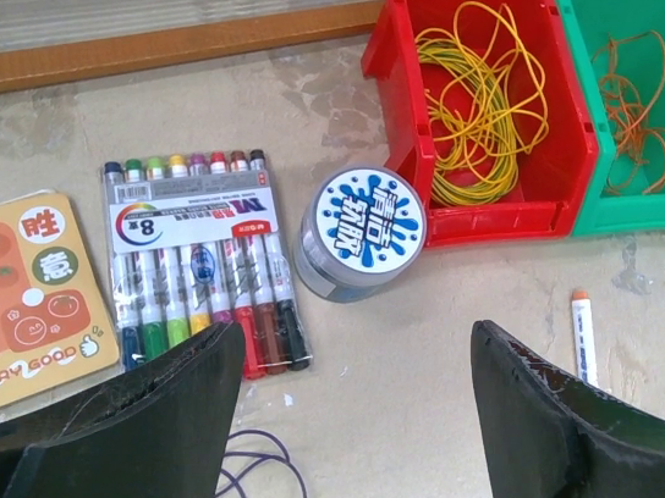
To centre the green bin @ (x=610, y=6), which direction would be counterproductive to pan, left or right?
left

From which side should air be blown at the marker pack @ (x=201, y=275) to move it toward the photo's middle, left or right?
left

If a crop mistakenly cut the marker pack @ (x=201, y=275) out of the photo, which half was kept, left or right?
right

